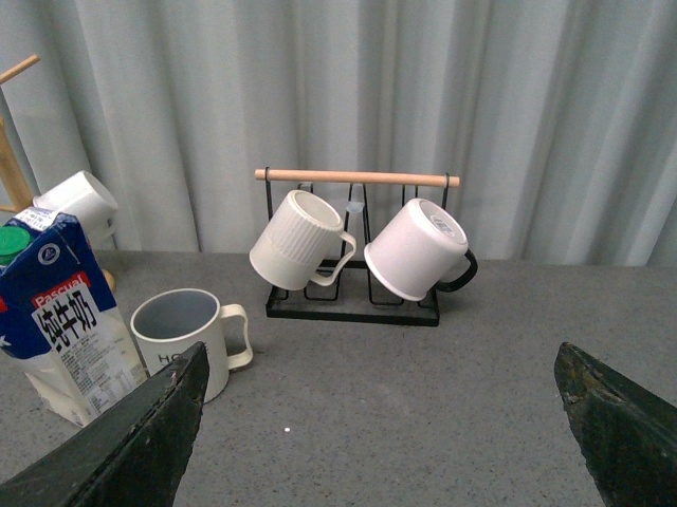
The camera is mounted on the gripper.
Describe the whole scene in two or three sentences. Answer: A grey tabletop stands in front of a pale grey curtain, with a carton and an upright mug on the left side. Behind them, two light-coloured mugs hang tilted on a black rack with a wooden bar, and another white mug is partly visible at the far left. Dark gripper fingers reach in from the lower left and right edges.
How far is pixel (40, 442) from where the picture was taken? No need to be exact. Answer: 15 inches
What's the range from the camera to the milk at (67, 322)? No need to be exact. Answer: 13 inches
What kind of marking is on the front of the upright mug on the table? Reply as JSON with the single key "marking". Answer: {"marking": "dark printed letters"}
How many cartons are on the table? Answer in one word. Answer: One
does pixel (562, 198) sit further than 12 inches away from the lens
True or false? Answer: True
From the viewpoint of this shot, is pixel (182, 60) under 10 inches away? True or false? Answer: False
